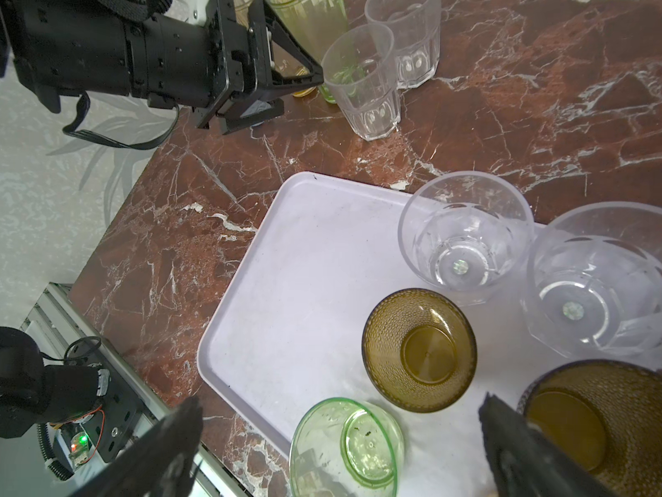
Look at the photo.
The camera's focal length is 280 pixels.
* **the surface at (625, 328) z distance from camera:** 0.191 m
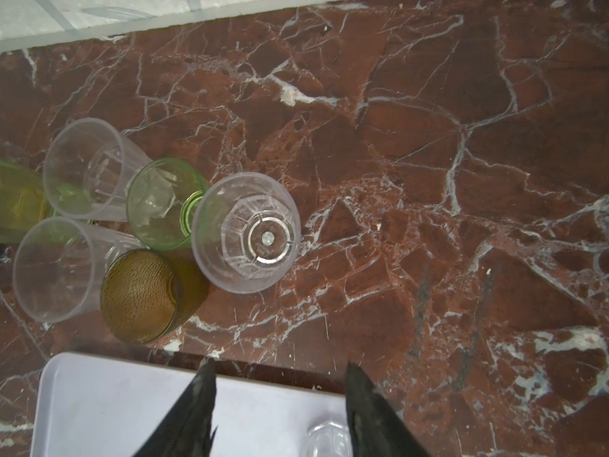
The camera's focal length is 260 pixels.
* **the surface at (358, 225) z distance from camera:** 0.270 m
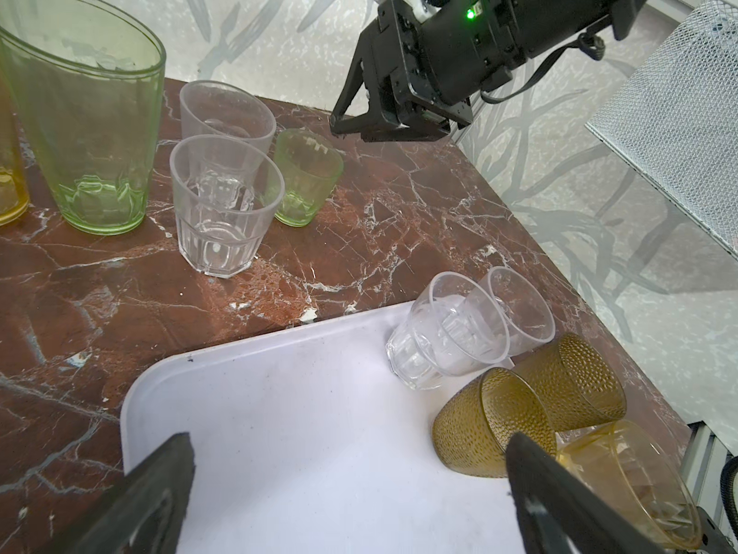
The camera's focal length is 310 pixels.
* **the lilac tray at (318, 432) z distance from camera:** 0.246 m
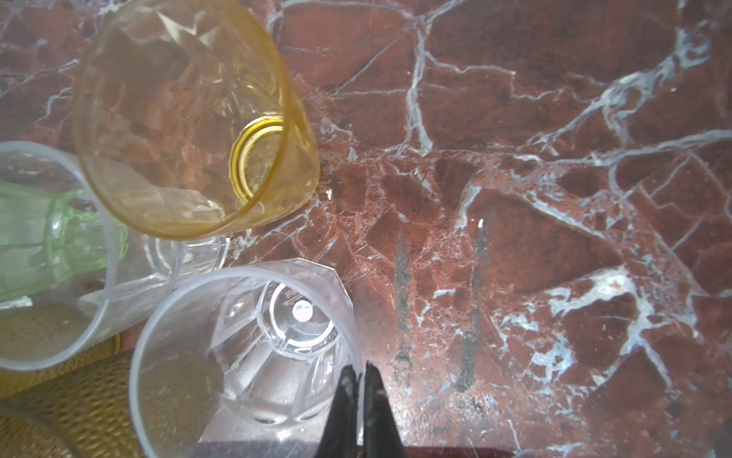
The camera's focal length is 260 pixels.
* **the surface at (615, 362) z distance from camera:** 0.163 m
